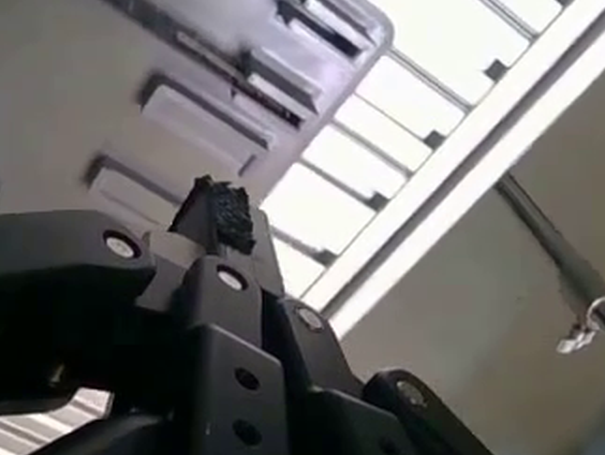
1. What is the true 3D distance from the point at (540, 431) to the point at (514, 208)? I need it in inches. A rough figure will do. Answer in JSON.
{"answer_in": 47}
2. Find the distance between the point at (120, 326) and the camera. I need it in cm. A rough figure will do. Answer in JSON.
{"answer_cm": 11}
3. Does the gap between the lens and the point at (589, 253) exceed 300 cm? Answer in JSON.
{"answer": false}
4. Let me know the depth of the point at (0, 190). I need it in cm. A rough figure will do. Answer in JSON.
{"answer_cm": 33}
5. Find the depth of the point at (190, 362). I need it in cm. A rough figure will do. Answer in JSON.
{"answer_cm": 9}
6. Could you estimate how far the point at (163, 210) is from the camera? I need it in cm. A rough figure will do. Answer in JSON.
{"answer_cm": 34}
